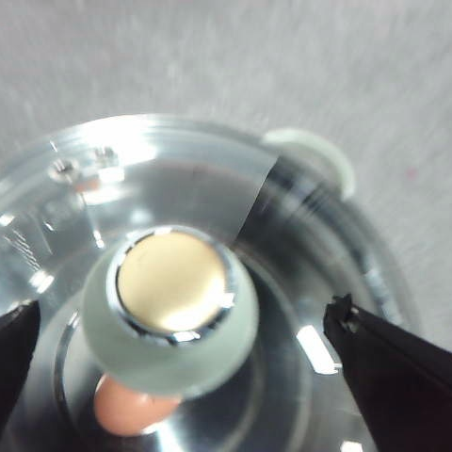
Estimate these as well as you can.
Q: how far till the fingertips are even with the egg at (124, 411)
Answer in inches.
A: 2.7in
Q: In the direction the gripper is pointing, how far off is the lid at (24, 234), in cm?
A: 9.4cm
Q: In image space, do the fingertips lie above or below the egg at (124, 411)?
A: Above
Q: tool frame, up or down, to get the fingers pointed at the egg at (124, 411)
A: Down
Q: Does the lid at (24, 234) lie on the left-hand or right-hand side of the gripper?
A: Left
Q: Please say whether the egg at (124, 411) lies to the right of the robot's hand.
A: No
